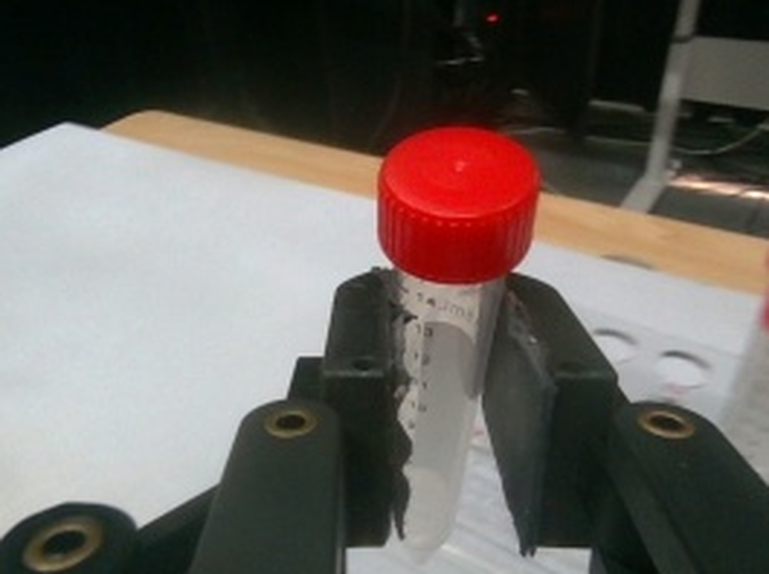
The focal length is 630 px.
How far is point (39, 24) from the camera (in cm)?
121.8
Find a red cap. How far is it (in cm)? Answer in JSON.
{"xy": [459, 172], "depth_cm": 6.9}
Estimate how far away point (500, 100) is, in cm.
210.7
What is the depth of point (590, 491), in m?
0.074
